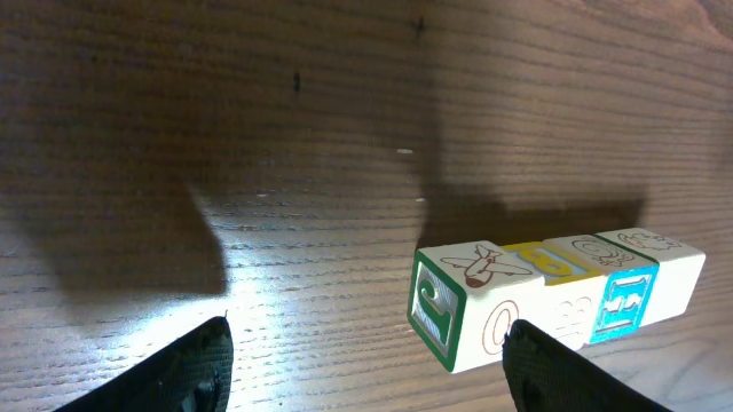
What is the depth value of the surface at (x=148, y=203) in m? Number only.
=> 0.09
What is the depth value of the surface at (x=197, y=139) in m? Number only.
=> 0.09
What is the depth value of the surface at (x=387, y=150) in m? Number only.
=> 0.11
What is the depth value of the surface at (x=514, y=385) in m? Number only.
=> 0.09
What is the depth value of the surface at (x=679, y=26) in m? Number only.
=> 0.15
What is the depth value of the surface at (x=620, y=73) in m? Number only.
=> 0.14
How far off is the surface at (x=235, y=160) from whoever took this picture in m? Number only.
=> 0.10
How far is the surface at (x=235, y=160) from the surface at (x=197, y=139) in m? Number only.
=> 0.01
